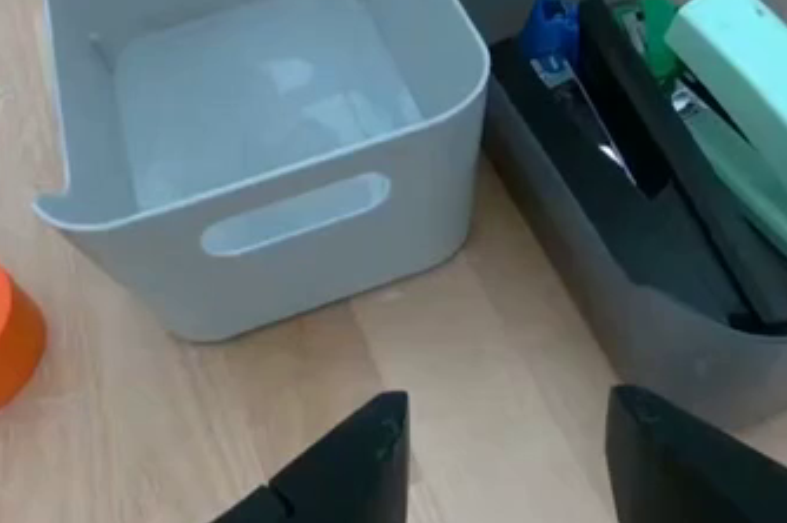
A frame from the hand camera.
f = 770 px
1. Does the white bin located at x=269, y=50 have to move left or right to be centred horizontally in the picture?
right
2. Should the gripper go down or up in the frame to narrow its gap to the white bin located at x=269, y=50?
up
